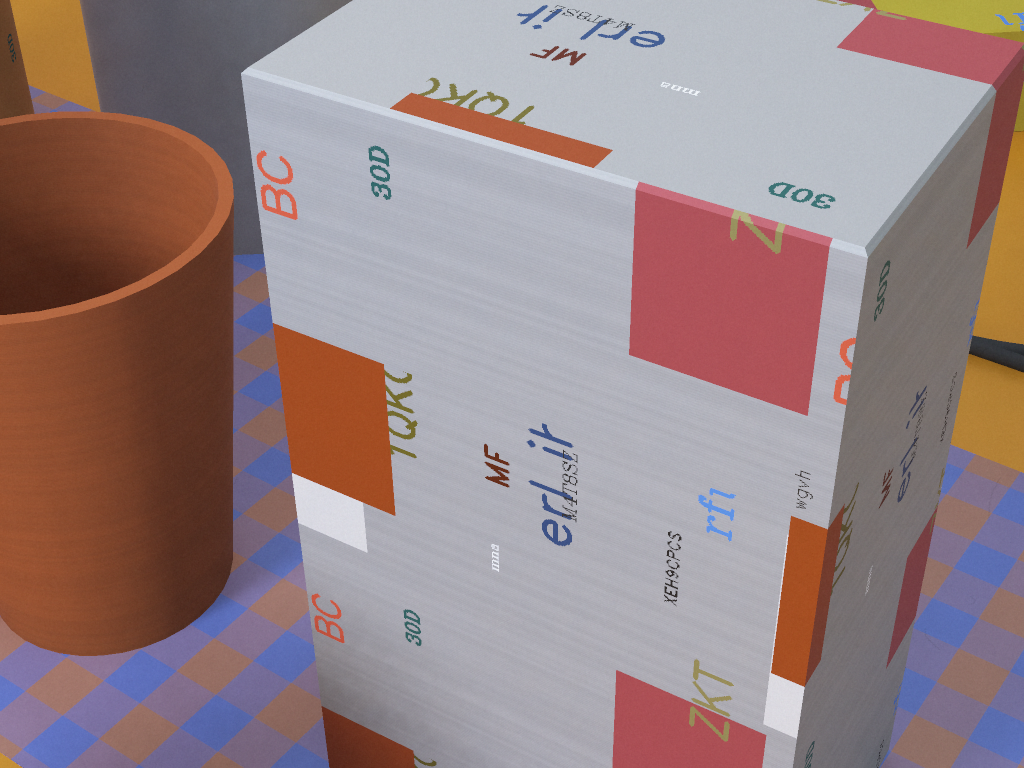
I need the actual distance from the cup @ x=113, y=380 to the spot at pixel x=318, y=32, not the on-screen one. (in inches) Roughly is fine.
That's roughly 4 in.
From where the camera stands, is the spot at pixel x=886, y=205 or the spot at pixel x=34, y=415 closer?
Should be the spot at pixel x=886, y=205.
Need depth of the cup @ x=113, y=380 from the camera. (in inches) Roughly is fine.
Maybe 12 in.
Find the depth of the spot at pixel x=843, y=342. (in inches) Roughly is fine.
Depth: 8 in.
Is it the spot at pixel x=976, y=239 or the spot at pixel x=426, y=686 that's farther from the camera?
The spot at pixel x=426, y=686 is further away.
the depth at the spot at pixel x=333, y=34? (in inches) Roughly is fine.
About 10 in.
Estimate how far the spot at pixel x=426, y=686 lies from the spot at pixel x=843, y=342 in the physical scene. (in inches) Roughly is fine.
5 in or so.
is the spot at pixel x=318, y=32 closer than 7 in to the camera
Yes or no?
no
